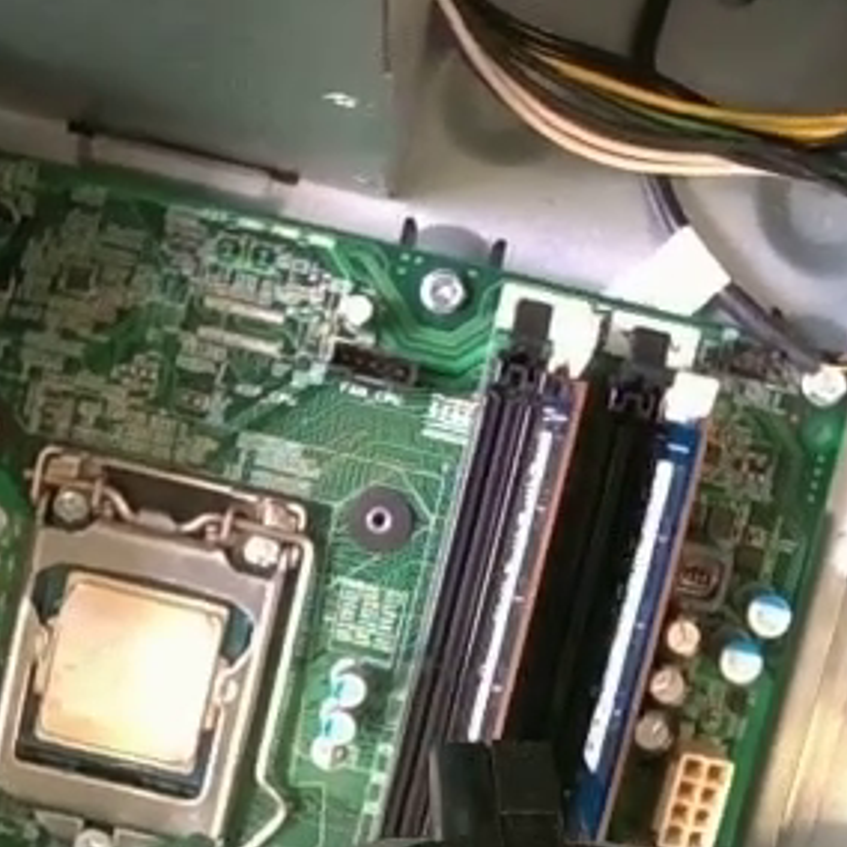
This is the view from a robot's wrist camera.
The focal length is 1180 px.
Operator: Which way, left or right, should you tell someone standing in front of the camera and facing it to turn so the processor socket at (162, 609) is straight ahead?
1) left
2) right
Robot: 2
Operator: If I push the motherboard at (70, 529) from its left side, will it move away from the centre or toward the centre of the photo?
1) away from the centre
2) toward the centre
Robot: 2
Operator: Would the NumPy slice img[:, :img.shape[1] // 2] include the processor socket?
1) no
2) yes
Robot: 2
